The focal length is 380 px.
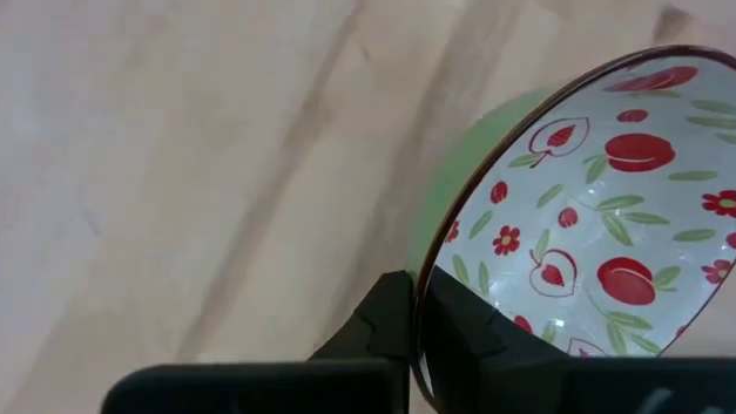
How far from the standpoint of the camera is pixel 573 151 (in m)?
0.133

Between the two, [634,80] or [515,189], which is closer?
[634,80]

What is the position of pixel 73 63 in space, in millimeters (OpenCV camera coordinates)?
(-130, -63, 168)

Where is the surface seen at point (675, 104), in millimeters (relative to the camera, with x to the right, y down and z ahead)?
(99, -33, 120)

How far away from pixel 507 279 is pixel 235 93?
14.0 centimetres

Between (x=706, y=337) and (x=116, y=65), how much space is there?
0.288 metres

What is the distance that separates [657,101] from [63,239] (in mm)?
225

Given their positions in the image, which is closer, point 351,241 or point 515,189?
point 515,189

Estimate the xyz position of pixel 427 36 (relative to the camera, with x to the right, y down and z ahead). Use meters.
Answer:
(0.029, -0.081, 0.182)

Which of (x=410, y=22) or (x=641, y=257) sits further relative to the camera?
(x=410, y=22)

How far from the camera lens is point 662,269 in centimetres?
14.3

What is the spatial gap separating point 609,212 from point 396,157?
0.289 feet

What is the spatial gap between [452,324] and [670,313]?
12.5 centimetres

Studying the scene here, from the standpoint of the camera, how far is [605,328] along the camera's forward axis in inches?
5.71

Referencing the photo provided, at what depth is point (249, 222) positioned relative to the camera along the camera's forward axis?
161mm

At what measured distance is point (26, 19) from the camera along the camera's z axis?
0.559 ft

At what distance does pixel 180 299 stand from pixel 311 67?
0.115 m

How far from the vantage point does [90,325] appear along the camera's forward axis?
0.149 meters

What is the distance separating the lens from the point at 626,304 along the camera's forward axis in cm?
14.5

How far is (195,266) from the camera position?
0.156 metres

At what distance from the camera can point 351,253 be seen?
0.161 metres

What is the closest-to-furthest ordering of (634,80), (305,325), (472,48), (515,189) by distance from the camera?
(634,80), (515,189), (305,325), (472,48)

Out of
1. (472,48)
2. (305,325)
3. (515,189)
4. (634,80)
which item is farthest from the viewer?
(472,48)
